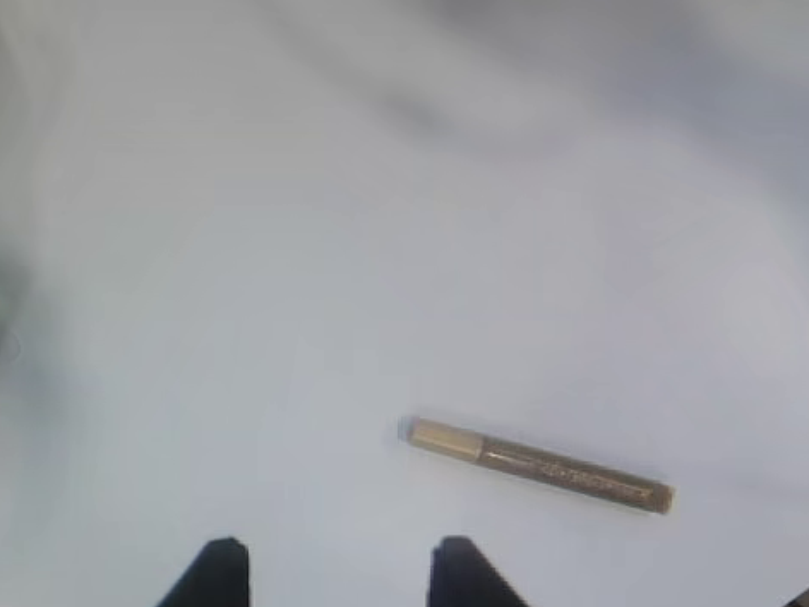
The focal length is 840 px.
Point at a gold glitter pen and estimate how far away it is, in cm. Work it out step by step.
Location: (535, 463)
Opposite edges: (407, 429), (670, 501)
Span in pixels = sqrt((670 - 407)**2 + (501 - 429)**2) = 273 px
Physical span ~ 12.8 cm
Depth = focal length * physical span / span in pixels = 840 * 12.8 / 273 = 39.4 cm
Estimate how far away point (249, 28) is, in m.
0.381
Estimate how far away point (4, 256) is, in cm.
36.4
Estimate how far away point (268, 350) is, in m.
0.379
